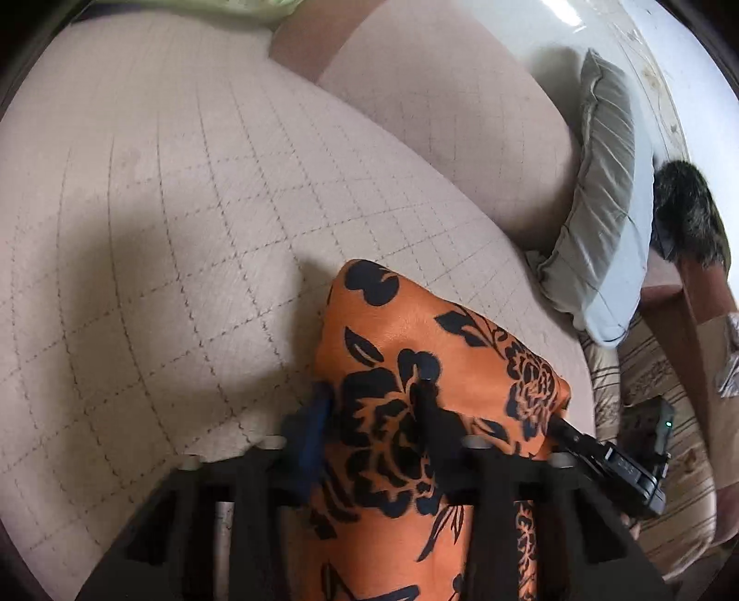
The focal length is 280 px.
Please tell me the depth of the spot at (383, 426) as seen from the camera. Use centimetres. approximately 9.8 centimetres
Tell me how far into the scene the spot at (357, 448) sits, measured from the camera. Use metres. approximately 0.093 metres
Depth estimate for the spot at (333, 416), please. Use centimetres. approximately 10.2 centimetres
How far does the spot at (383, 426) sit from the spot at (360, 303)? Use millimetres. approximately 53 millimetres
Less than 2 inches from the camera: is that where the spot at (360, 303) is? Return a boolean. false
